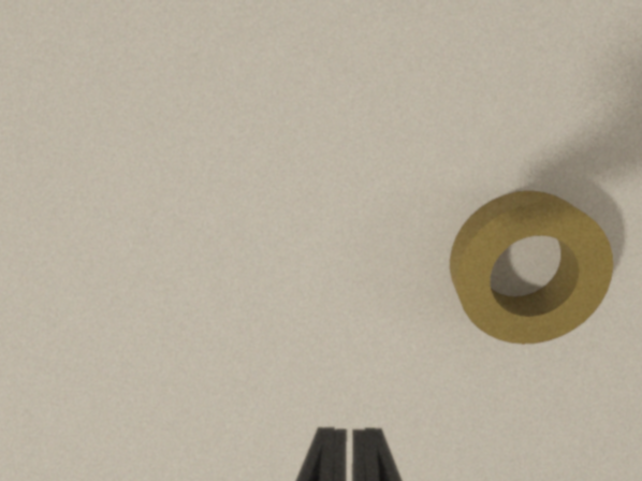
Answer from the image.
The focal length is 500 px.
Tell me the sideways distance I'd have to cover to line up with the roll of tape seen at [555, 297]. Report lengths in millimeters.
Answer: 79 mm to the right
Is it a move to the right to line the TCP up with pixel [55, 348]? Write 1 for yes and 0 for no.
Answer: 0
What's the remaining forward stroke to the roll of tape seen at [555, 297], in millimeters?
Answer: approx. 96 mm
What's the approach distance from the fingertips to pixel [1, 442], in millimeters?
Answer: approx. 115 mm
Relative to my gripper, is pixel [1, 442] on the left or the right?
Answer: left
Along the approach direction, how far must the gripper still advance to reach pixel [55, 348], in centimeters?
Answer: approx. 11.4 cm
